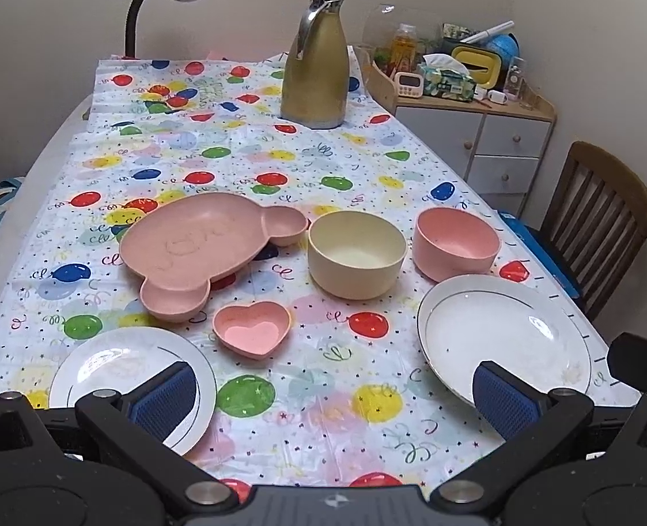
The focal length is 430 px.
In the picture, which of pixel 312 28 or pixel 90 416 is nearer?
pixel 90 416

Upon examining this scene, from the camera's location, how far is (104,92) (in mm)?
838

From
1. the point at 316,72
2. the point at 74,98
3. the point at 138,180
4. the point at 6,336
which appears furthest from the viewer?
the point at 74,98

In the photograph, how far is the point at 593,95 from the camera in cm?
103.0

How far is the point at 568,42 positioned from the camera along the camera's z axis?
107.1 centimetres

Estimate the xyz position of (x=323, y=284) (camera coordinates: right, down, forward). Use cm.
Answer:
(0.0, 2.3, 47.4)

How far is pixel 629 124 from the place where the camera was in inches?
36.53

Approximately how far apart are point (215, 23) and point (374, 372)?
107.0 cm

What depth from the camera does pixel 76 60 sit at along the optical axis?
972mm

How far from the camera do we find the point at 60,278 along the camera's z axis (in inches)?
17.60

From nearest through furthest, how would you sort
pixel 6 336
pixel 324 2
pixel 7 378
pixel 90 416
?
pixel 90 416
pixel 7 378
pixel 6 336
pixel 324 2

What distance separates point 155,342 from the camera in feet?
1.270

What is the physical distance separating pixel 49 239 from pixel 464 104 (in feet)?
3.438

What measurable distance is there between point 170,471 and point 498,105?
1338 mm

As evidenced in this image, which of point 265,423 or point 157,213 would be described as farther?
point 157,213

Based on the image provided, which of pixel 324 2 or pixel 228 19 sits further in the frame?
pixel 228 19

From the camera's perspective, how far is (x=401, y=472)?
12.77 inches

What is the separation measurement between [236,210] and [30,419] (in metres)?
0.503

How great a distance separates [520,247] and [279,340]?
411mm

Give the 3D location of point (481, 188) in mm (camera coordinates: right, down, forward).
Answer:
(497, -235, 1282)

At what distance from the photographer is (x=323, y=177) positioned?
697 millimetres

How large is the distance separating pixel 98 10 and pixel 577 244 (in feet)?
5.034

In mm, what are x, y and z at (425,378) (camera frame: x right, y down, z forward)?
(100, 114, 407)
